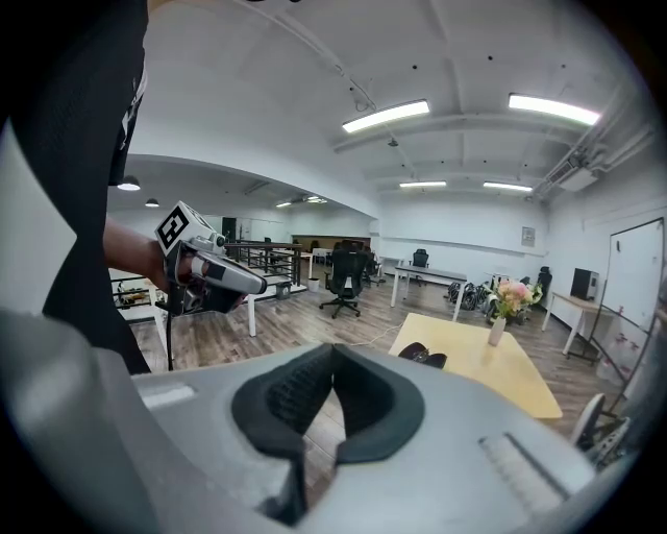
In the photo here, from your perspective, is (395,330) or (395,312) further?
(395,312)

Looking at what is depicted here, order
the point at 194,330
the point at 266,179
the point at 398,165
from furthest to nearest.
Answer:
the point at 398,165 > the point at 266,179 > the point at 194,330

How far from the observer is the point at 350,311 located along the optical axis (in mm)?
2586

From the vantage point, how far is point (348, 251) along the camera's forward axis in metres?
2.099

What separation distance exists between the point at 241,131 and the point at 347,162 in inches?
114.43

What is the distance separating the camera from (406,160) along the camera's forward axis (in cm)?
316.0

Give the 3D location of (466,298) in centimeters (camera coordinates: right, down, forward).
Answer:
(276.8, 68.3, 273.2)

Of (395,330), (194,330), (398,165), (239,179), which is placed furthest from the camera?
(239,179)

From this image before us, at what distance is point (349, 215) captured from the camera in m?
6.245

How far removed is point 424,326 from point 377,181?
206.58 inches

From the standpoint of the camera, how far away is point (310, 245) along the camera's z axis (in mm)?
6234

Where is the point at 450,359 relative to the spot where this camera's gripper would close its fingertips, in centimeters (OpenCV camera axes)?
(42.8, 28.7, 34.3)

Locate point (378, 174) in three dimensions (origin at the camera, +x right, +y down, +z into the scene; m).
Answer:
(1.336, -2.860, 4.384)

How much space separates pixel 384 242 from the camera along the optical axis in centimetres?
591.0

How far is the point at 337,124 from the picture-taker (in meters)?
2.639

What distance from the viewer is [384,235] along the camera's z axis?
19.251ft

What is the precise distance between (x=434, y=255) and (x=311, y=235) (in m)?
4.636

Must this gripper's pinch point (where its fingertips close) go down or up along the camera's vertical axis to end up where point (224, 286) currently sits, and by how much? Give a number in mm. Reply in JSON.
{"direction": "up", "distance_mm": 27}

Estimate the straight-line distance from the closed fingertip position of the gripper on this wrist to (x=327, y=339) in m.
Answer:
1.824

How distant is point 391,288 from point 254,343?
3.627 m

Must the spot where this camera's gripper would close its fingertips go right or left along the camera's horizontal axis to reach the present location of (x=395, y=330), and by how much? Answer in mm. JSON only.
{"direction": "right", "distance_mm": 849}

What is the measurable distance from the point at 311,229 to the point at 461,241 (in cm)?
544.7

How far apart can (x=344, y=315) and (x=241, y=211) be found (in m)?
5.032

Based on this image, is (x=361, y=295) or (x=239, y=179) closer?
(x=361, y=295)

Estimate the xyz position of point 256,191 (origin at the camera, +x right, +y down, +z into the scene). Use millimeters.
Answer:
(-2835, -2703, 4974)

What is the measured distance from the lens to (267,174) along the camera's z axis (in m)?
2.395

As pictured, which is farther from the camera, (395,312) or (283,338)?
(395,312)
